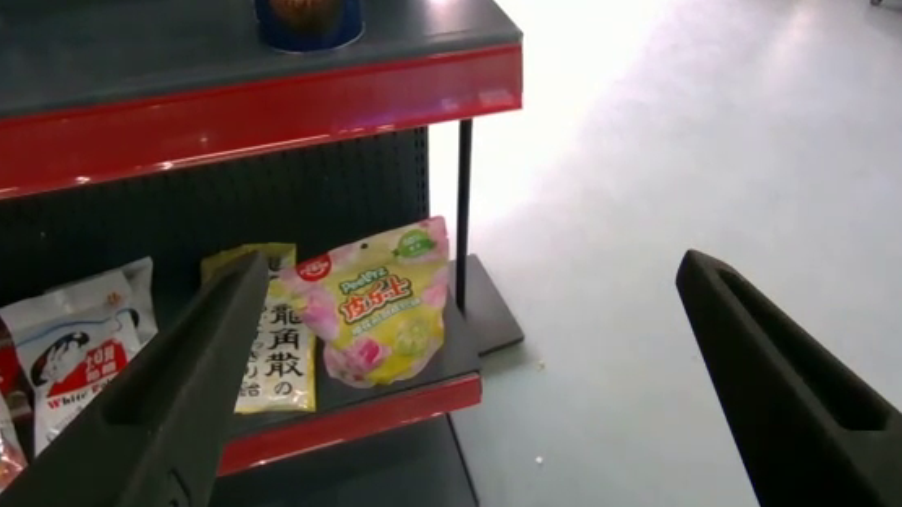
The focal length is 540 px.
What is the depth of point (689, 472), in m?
1.148
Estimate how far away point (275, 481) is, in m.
0.971
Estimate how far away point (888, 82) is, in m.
2.012
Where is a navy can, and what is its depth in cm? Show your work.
Location: (306, 21)
Opposite edges: (259, 23), (361, 23)
Size in the image = 361 - 259 = 102 px
Actual size ~ 5.9 cm
Depth = focal length * actual size / size in the image = 540 * 5.9 / 102 = 31.2 cm
